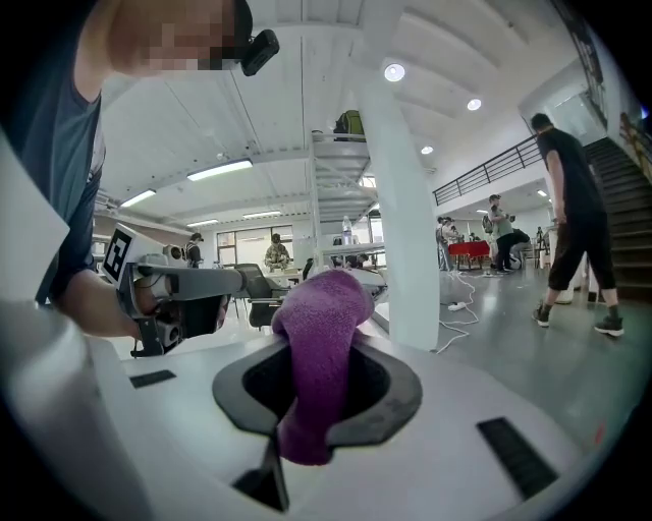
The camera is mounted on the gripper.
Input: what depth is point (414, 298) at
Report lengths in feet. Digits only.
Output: 2.6
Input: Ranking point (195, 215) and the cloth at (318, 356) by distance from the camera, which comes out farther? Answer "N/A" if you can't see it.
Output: point (195, 215)
